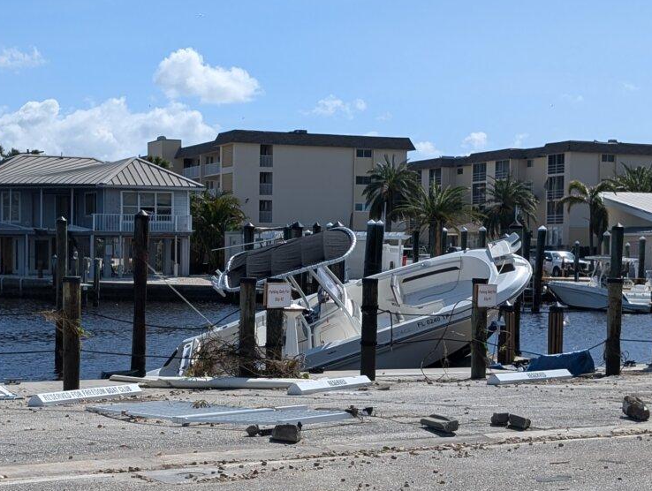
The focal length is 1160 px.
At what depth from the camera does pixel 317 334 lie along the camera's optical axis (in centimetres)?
2477

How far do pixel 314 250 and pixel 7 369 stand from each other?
972 cm

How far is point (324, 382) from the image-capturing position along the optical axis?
1657 cm

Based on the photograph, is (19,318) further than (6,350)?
Yes

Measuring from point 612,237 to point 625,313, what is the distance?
32.0 ft

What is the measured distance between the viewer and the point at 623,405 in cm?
1413

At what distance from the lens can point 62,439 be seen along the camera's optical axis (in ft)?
37.3

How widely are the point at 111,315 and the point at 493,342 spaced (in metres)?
24.3

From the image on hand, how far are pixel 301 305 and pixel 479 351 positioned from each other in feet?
10.2

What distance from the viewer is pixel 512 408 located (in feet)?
46.8

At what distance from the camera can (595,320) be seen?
52.5 m

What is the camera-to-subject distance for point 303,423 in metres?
12.6

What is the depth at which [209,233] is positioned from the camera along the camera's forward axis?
7610 centimetres

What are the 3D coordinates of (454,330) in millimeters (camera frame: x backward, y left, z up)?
(-24989, -2747, -1829)

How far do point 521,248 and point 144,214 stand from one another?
42.6 meters

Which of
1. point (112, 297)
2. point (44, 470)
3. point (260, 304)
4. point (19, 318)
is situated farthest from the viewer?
point (112, 297)

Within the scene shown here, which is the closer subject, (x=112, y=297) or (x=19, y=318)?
(x=19, y=318)

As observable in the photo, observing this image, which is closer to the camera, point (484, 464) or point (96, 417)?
point (484, 464)

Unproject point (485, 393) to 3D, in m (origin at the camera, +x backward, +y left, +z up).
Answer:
(-16.19, -2.21, -2.06)

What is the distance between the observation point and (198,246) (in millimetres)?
76951

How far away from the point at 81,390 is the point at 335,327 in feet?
34.3

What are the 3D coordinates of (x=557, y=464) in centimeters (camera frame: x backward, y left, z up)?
(-1038, -205, -196)

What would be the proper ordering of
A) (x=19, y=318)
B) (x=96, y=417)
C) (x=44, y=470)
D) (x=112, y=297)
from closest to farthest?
(x=44, y=470)
(x=96, y=417)
(x=19, y=318)
(x=112, y=297)
